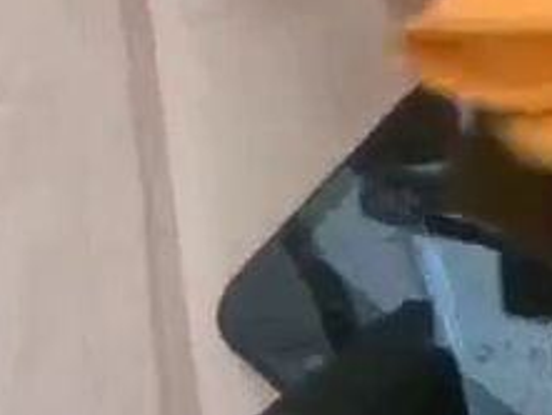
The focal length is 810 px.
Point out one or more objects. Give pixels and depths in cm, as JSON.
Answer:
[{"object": "black smartphone", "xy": [413, 273], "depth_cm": 10.7}]

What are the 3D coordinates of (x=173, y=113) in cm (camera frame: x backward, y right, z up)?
(-15.4, -1.8, 1.7)

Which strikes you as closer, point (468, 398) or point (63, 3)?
point (468, 398)

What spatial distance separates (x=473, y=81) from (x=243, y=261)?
0.05m

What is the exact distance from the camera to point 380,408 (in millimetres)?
73

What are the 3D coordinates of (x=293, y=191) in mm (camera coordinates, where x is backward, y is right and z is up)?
(-137, 3, 3)

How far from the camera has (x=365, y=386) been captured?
77 mm

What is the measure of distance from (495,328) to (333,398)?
0.03 m

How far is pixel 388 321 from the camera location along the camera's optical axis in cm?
10.0

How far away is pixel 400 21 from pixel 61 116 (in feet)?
0.22

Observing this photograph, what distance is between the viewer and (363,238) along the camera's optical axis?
113 millimetres

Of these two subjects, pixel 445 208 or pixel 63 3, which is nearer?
pixel 445 208

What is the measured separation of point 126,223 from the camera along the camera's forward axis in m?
0.14

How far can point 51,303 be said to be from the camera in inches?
5.62

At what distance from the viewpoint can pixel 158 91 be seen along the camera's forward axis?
15.8 centimetres

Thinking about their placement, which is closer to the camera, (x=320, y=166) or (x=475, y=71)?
(x=475, y=71)

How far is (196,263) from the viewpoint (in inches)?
5.39

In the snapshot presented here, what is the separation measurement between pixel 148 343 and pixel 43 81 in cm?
6.3
